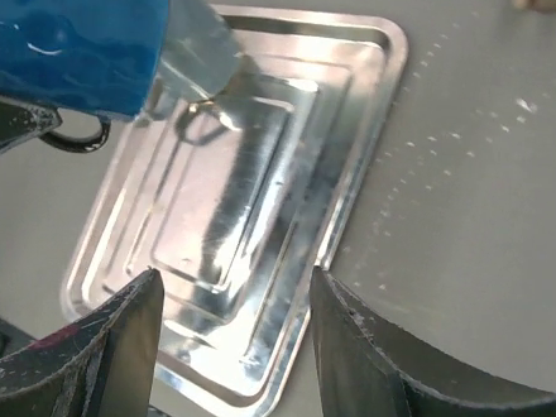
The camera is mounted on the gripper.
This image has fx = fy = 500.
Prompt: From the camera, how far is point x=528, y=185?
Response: 347 millimeters

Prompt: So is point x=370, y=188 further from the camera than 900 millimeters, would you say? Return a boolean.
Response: false

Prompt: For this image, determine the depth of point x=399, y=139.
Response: 393 millimeters

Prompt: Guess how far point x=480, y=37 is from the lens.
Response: 387 millimeters

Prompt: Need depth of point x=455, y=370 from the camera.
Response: 79 millimeters

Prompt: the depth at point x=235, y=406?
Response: 387 millimeters

